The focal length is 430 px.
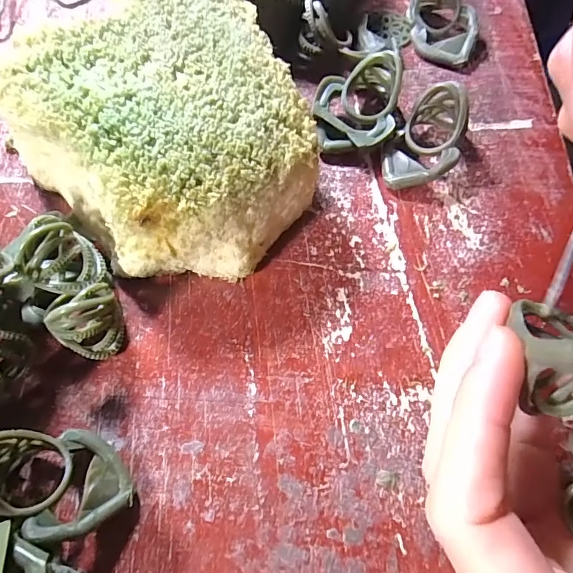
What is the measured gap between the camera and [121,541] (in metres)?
0.129

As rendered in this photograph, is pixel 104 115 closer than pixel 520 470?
No

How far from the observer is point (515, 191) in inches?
7.07

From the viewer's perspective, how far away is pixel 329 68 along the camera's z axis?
0.194 m

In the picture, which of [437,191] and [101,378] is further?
[437,191]

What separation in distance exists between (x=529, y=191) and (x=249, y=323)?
5.06 inches

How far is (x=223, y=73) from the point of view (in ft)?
0.481

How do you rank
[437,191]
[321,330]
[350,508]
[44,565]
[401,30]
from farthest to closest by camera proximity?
1. [401,30]
2. [437,191]
3. [321,330]
4. [350,508]
5. [44,565]

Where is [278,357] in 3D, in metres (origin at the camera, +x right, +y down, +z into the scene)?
(-0.003, 0.025, 0.151)

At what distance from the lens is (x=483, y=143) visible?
18.9cm

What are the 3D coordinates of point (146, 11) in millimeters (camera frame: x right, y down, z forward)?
(-52, -103, 157)

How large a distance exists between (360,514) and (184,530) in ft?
0.178

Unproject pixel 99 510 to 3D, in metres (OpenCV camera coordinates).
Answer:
(-0.055, 0.066, 0.124)

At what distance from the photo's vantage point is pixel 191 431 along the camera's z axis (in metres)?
0.141

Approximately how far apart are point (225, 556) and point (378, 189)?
0.143 meters

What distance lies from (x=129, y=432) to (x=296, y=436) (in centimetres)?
5.5

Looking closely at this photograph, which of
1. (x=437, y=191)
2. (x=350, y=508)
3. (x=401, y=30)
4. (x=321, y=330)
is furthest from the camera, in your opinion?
(x=401, y=30)

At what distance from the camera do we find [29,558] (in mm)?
110

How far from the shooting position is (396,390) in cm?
14.8

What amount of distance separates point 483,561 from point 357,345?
75mm

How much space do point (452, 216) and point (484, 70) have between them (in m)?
0.085

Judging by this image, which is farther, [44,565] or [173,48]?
[173,48]

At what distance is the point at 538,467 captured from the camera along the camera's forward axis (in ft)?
0.377
